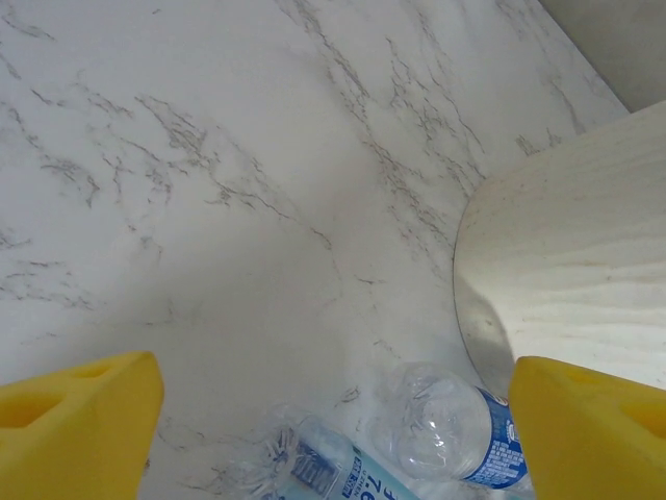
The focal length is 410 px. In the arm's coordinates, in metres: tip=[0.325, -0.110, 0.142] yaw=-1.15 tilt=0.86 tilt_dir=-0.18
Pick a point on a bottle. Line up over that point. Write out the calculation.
Bottle: pixel (440, 427)
Going straight down, the gripper lands at: (194, 339)
Offset right in the picture ≈ 0.115 m
Offset up in the picture ≈ -0.044 m
Picture right, in the arm's axes = (cos(yaw), sin(yaw)) = (cos(-1.15), sin(-1.15)) = (0.408, -0.913)
Picture up, in the arm's axes = (-sin(yaw), cos(yaw)) = (0.913, 0.408)
Move = offset right × picture right + offset up × picture up = 0.115 × (0.408, -0.913) + (-0.044) × (0.913, 0.408) = (0.007, -0.123) m
New position = tip + move = (0.325, -0.110) + (0.007, -0.123) = (0.332, -0.233) m
Distance to move = √(0.007² + (-0.123)²) = 0.123 m
Lined up already (within 0.02 m)? 0.123 ≥ 0.02, so no
